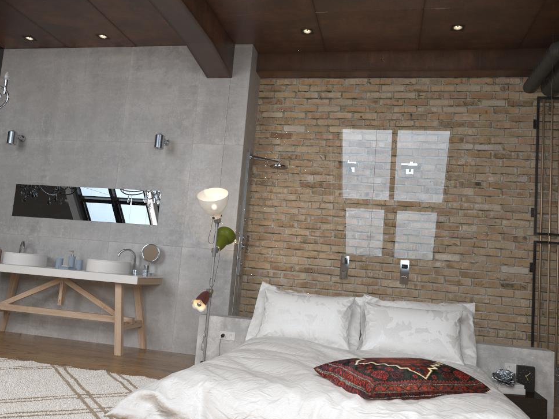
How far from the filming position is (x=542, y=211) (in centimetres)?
419

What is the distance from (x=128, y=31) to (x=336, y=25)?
230 cm

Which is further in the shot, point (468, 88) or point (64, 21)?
point (64, 21)

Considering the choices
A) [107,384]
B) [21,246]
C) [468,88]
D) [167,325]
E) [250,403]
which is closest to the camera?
[250,403]

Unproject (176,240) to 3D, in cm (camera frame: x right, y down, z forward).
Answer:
(-111, 34, 548)

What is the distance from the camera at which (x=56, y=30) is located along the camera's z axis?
565cm

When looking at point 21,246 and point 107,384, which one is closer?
point 107,384

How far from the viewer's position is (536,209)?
4.20 m

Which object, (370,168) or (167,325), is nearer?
(370,168)

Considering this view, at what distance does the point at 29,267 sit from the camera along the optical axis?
16.9 feet

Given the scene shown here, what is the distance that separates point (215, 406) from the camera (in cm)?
226

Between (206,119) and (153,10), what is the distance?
1.20m

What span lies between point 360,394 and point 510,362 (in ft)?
7.13

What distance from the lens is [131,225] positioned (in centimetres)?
561

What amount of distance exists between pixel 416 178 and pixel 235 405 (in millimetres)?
2816

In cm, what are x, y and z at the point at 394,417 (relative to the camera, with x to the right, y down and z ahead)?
(48, 86, 212)

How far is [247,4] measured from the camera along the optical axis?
4780 millimetres

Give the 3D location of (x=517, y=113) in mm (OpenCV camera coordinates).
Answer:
(1999, -802, 4330)

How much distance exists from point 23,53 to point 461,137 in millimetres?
5166

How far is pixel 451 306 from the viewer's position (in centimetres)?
398

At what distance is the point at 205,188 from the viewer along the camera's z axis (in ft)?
18.0

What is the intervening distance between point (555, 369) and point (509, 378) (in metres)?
1.59

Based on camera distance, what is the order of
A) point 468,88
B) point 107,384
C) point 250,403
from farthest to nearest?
point 468,88 → point 107,384 → point 250,403
